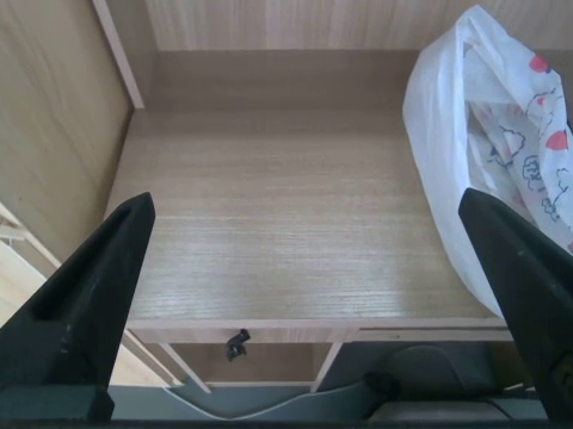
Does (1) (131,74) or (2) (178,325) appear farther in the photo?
(1) (131,74)

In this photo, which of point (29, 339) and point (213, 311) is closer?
point (29, 339)

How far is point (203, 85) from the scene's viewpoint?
0.614m

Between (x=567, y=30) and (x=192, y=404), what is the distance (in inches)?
43.80

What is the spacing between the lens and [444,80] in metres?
0.441

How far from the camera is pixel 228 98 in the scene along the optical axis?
59.9 centimetres

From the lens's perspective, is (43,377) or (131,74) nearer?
(43,377)

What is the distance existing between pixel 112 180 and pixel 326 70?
37.5 centimetres

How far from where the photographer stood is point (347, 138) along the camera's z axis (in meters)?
0.562

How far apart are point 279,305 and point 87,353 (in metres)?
0.344

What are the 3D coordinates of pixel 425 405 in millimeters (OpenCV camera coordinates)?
(365, 505, 1032)

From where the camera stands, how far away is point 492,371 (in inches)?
42.68

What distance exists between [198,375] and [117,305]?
0.819m

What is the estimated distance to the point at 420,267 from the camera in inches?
17.99

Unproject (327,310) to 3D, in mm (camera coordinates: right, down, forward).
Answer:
(44, 103, 419)

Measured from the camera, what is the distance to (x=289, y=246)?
1.506ft

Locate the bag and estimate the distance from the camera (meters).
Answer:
(496, 155), 0.544 meters

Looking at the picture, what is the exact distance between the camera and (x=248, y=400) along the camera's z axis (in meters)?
1.011
